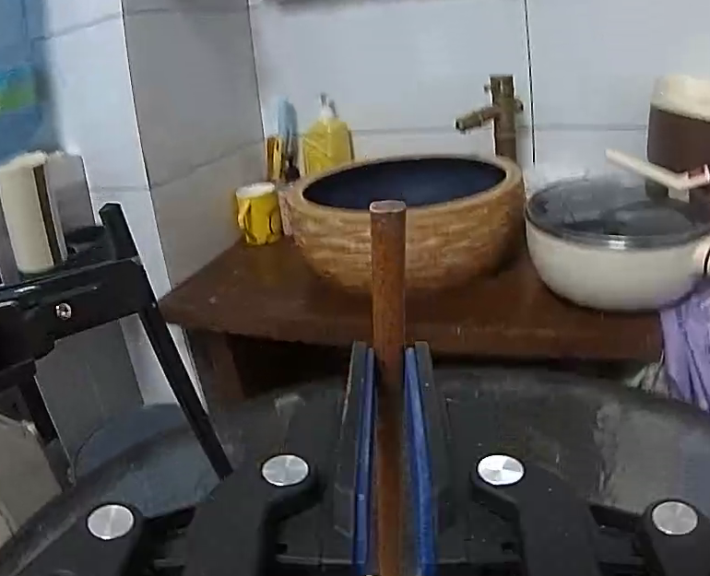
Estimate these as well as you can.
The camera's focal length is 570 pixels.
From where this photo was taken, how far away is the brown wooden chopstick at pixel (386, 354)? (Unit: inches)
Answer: Looks like 5.0 inches.
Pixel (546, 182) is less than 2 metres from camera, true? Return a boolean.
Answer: true
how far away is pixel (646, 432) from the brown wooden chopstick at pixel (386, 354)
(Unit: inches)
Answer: It's about 19.3 inches.
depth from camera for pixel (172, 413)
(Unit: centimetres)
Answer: 105.9 centimetres from the camera.
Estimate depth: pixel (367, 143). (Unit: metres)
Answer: I'd estimate 1.170 metres.
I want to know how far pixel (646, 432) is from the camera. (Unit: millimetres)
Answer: 503 millimetres.
